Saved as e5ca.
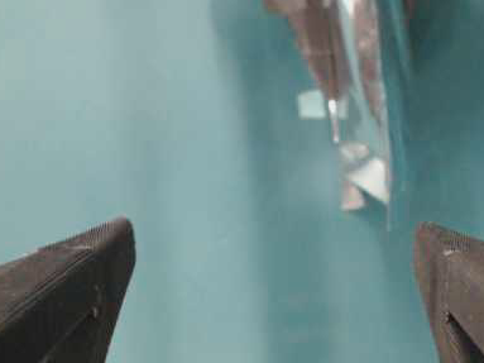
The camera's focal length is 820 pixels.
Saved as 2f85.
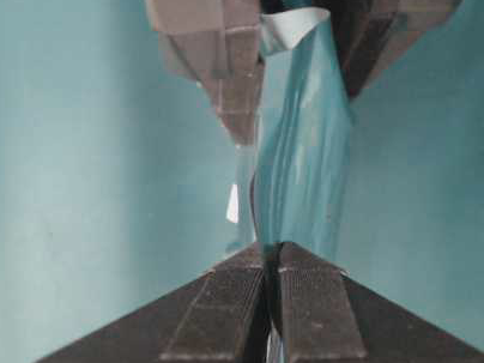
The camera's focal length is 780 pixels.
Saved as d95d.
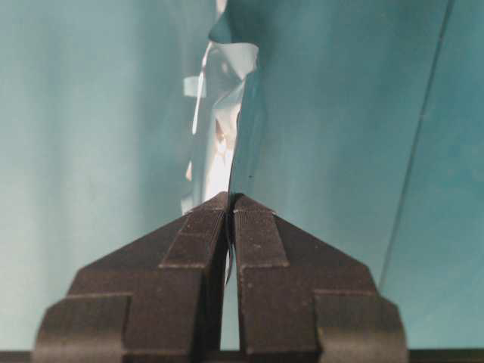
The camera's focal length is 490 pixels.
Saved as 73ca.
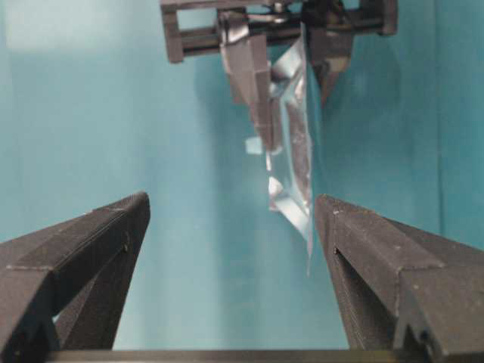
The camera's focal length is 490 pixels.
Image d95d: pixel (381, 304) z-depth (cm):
7.9
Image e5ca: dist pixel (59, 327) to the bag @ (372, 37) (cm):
19.0
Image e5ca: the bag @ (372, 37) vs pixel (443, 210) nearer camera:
bag @ (372, 37)
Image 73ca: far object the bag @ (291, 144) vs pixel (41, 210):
pixel (41, 210)
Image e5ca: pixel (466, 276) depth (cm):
11.6
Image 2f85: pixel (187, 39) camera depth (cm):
18.7
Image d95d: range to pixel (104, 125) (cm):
30.6
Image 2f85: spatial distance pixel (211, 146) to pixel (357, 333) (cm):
22.6
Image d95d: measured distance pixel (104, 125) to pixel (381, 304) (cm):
25.8
